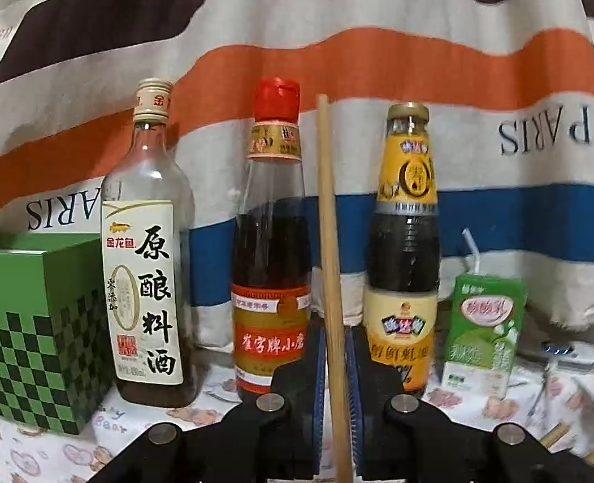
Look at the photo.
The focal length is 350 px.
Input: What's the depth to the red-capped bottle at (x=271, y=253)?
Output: around 250 mm
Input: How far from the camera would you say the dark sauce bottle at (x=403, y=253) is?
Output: around 247 mm
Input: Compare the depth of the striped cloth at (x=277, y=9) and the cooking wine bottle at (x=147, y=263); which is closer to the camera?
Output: the cooking wine bottle
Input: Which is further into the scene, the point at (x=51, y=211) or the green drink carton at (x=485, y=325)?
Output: the point at (x=51, y=211)
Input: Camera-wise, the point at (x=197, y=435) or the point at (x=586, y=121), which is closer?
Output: the point at (x=197, y=435)
